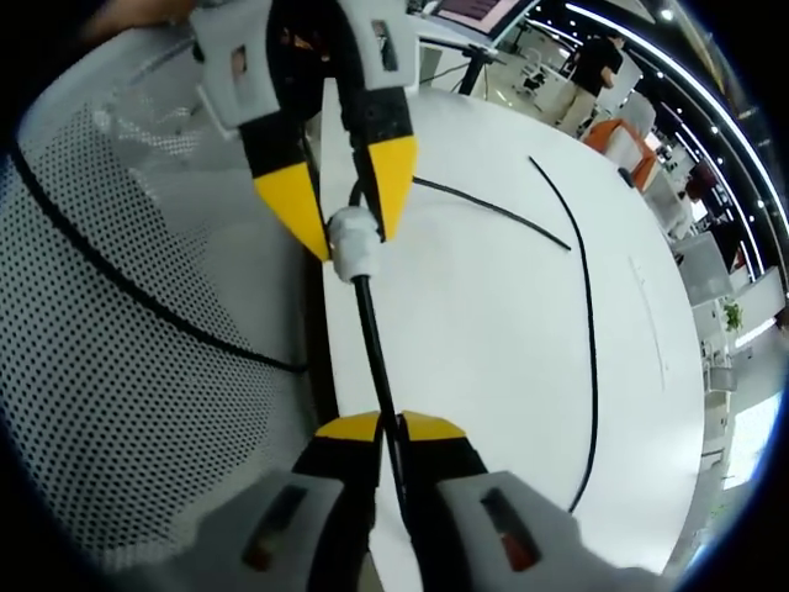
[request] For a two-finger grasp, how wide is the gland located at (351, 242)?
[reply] I'd put it at 20 millimetres.
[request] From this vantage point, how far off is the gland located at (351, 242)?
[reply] The camera is 100 millimetres from the gland located at (351, 242).
